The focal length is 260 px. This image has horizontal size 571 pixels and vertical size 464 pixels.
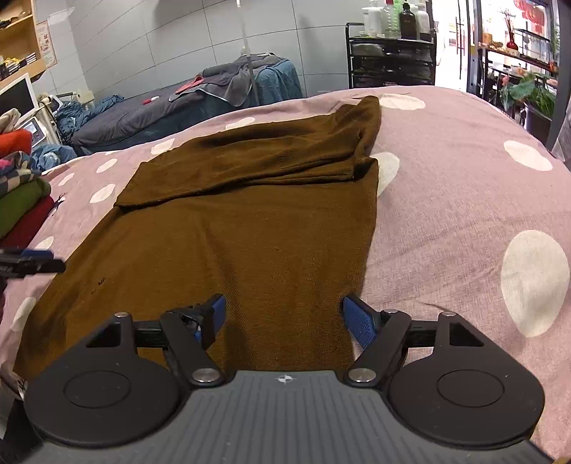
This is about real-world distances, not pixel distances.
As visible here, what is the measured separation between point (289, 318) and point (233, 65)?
106.9 centimetres

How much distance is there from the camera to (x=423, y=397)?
0.045 metres

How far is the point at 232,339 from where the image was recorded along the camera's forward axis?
159mm

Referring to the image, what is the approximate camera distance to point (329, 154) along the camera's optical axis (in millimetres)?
293

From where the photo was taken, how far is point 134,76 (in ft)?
5.311

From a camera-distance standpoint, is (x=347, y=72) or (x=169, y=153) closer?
(x=169, y=153)

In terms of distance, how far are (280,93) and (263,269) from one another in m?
1.025

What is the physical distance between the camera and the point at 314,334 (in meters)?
0.146

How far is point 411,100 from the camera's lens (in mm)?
320

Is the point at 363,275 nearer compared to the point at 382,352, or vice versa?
the point at 382,352

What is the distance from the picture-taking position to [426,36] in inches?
26.16

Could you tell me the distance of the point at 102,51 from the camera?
1.498 meters

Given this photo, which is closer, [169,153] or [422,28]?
[169,153]

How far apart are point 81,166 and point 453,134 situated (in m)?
0.905

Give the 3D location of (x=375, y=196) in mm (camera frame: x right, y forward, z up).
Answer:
(74, 213, 29)

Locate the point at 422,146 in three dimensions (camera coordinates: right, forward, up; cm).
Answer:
(13.1, 22.5, 8.1)

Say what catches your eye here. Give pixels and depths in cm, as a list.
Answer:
- bedspread (464, 200): 15.8 cm

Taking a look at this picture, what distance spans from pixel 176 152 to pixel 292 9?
48.08 inches
